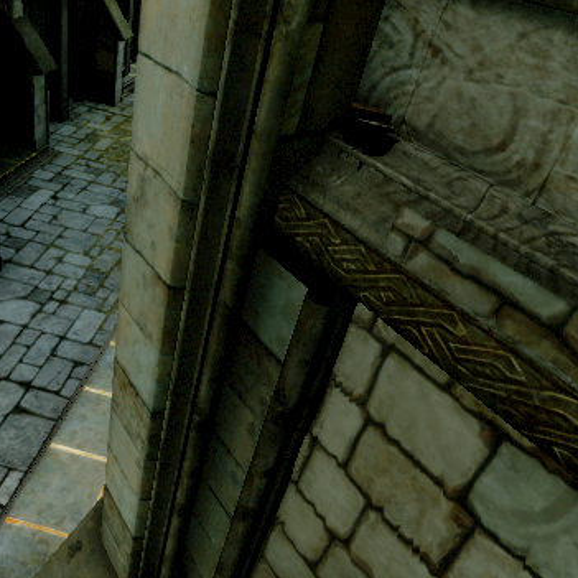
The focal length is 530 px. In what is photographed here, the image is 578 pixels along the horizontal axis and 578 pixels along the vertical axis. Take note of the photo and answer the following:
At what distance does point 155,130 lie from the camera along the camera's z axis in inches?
66.6

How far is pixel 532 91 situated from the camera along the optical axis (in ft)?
4.47

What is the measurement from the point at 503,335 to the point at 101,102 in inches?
811

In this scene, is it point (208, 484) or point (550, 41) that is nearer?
point (550, 41)

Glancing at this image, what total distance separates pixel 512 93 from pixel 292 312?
0.90 metres

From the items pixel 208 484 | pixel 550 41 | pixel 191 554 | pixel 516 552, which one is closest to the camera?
pixel 550 41

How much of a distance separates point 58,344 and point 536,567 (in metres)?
8.75

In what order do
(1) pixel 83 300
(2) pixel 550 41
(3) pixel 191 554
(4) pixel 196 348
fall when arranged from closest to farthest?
1. (2) pixel 550 41
2. (4) pixel 196 348
3. (3) pixel 191 554
4. (1) pixel 83 300

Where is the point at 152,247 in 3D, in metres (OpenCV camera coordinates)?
(-0.51, -0.15, 1.88)

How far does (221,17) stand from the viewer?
138 centimetres

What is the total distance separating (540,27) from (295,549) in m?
2.00

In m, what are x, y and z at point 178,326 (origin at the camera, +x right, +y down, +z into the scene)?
(-0.43, 0.15, 1.98)

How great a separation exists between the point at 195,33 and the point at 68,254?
10622 mm

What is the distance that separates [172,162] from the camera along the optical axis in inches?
65.1

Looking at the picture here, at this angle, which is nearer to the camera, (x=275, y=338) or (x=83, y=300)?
(x=275, y=338)

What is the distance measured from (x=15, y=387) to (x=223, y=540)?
259 inches

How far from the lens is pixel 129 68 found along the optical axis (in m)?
21.8

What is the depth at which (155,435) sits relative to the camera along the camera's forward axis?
7.58 ft

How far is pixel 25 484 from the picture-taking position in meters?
6.56

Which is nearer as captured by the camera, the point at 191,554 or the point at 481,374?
the point at 481,374

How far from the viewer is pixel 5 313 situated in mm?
9070

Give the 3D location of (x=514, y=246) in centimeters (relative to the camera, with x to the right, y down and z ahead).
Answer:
(55, -11, 138)

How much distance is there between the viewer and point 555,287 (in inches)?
52.6
